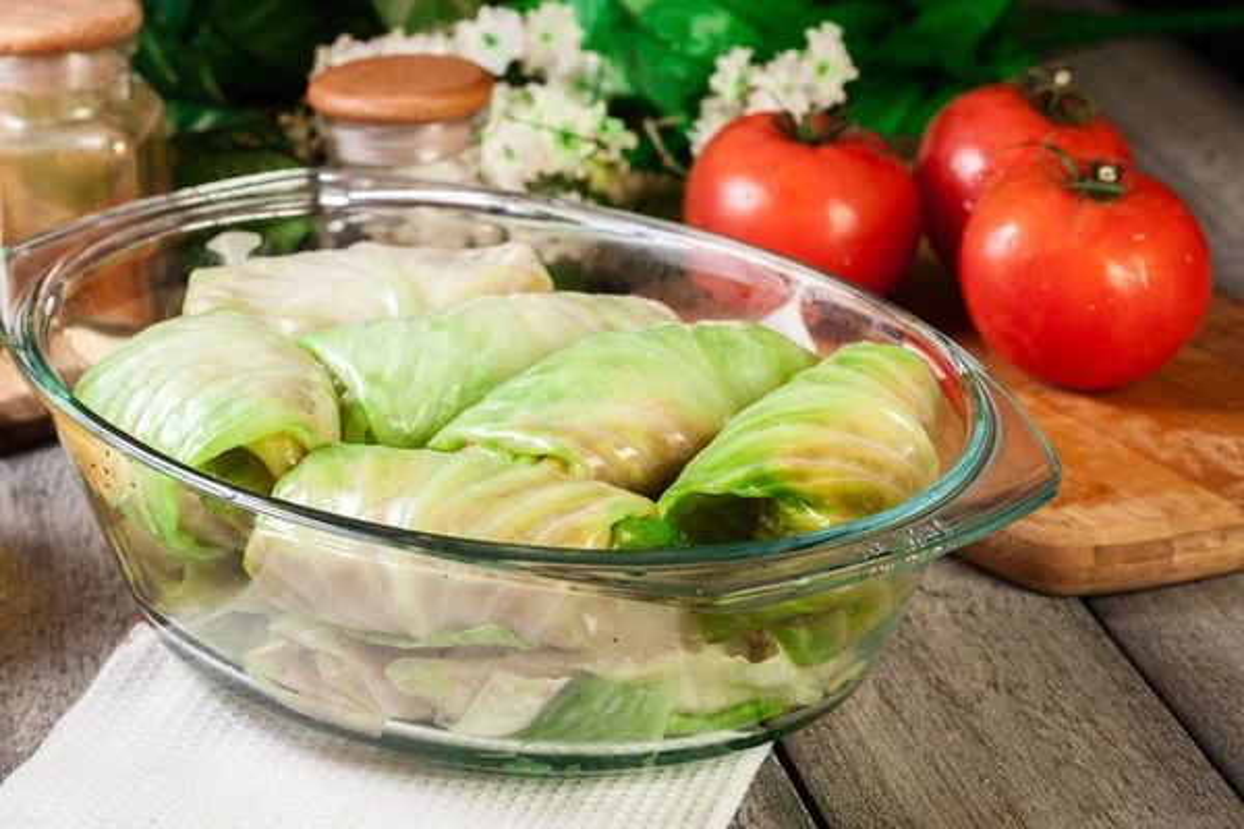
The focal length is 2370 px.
**If I'm looking through this camera, how far away is the wooden cutting board at pixel 1122,463?**
That's 68.9cm.

**ok so the glass spice jar at pixel 409,135 and pixel 156,405, which one is further away from the camera in this shot**
The farther one is the glass spice jar at pixel 409,135.

**Which one's nearer, the cork lid at pixel 401,90 or pixel 921,65?**
The closer one is the cork lid at pixel 401,90.

**Work out how far the red tomato at pixel 1085,276 is from the camera's viewpoint.**
70.5cm.

**which is deeper pixel 967,386 or pixel 372,75**
Pixel 372,75, it's more distant.

**Compute the norm of the vector from the wooden cutting board at pixel 1122,463 to the glass spice jar at pixel 409,135.**
Close to 26.2cm.

**If you stretched a string from the red tomato at pixel 1085,276 straight to the cork lid at pixel 401,90, how long would it be?**
Roughly 23.4cm.

